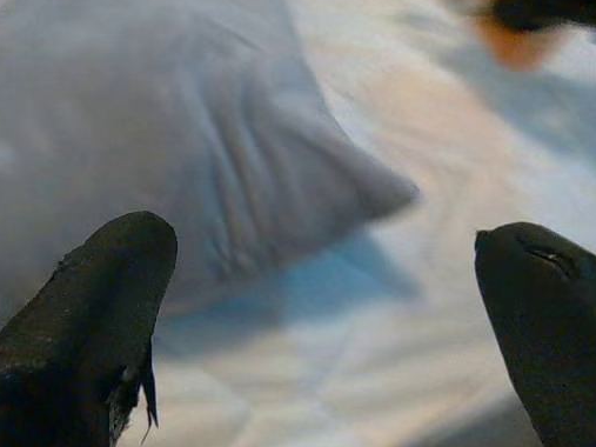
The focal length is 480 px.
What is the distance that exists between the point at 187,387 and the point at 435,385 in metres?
0.147

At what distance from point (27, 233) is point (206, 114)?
9.1 cm

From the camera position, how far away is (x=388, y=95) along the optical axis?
1.306 ft

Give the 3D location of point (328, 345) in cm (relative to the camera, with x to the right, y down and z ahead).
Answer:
(1.9, 7.4, 29.8)

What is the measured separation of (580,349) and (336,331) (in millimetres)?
235

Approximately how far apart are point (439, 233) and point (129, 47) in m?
0.220

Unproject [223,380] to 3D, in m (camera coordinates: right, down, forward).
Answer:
(-0.044, 0.094, 0.290)

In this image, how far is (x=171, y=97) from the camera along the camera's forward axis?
0.678ft

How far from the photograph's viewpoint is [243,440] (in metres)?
0.280

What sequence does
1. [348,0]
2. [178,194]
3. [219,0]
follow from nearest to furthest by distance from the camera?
[178,194], [219,0], [348,0]

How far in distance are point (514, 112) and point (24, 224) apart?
343 millimetres

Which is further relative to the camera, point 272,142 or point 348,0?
point 348,0

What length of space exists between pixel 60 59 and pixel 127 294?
0.189m

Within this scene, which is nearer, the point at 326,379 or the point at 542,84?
the point at 326,379

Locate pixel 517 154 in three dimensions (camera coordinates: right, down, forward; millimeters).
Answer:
(159, -50, 352)

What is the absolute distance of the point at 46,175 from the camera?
20.4 centimetres

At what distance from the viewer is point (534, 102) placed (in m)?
0.378

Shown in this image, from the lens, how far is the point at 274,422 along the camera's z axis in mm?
284

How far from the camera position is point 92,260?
7.4 cm

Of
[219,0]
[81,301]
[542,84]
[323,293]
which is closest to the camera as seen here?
[81,301]

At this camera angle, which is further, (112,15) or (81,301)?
(112,15)

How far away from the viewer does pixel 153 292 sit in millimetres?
90

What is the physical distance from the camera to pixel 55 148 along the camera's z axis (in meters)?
0.206
